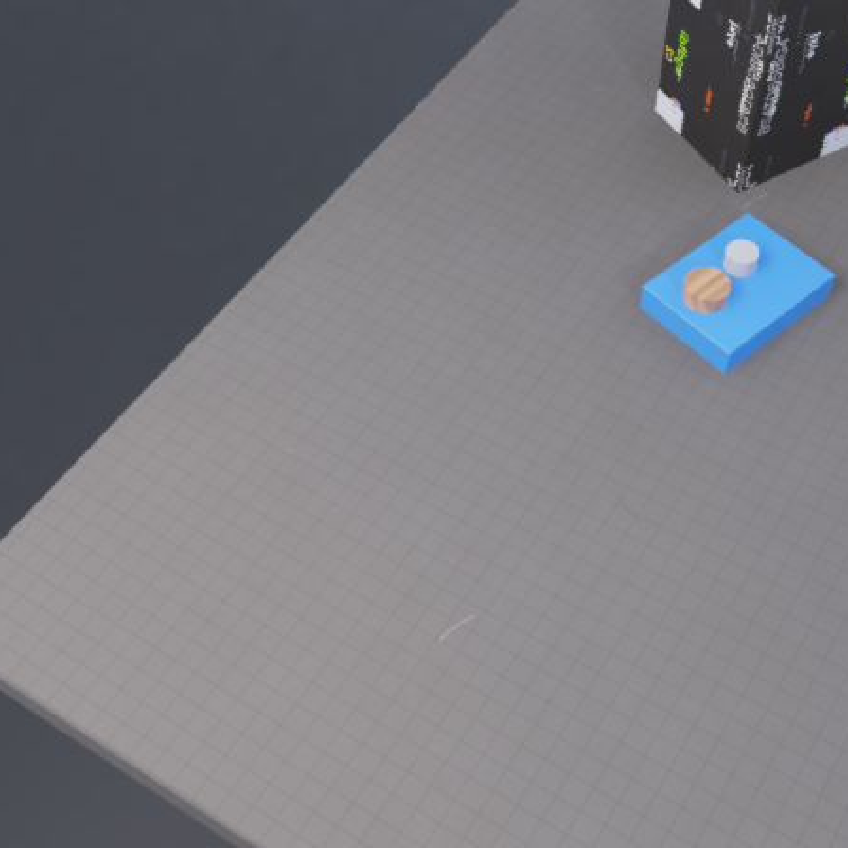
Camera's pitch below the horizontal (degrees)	54
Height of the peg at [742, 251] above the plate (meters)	0.011
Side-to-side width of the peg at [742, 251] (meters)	0.018
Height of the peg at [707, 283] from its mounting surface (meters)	0.010
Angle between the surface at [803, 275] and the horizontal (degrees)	0
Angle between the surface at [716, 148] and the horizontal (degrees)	90
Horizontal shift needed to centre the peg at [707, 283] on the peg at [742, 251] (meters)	0.031
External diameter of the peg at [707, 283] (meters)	0.025
